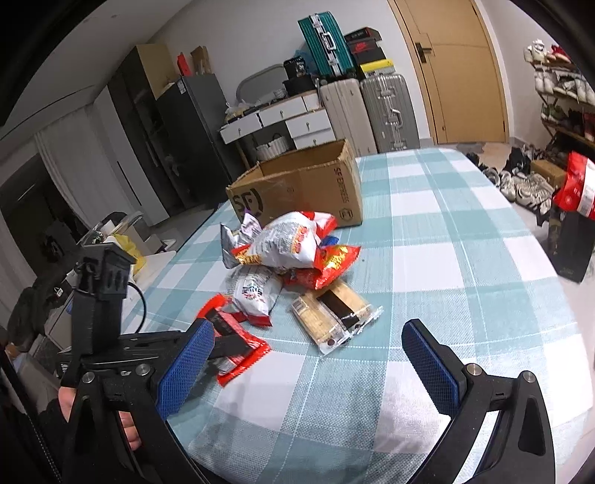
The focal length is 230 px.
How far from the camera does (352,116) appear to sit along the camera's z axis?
63.60 inches

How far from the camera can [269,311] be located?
0.281m

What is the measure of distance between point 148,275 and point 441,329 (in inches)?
40.25

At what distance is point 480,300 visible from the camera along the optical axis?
0.186 meters

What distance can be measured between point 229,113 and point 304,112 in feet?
2.949

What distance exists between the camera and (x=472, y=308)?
185 millimetres

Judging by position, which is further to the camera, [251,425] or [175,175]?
[175,175]

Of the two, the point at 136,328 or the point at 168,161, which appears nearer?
the point at 136,328

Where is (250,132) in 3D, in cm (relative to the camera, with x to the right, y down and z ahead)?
(-55.2, -118.5, 189.3)

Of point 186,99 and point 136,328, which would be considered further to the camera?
point 186,99

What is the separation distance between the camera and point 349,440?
137 millimetres

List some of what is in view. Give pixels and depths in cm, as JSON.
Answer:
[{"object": "cardboard box", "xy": [298, 190], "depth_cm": 34.3}, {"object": "table", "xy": [465, 268], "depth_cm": 22.4}]

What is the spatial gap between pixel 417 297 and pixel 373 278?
6.1cm

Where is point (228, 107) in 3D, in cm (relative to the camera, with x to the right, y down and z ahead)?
(-88.9, -168.3, 204.9)

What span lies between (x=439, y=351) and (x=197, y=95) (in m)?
2.727

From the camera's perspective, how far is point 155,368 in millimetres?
65

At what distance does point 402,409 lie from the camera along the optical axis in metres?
0.142

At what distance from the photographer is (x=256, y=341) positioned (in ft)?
0.743
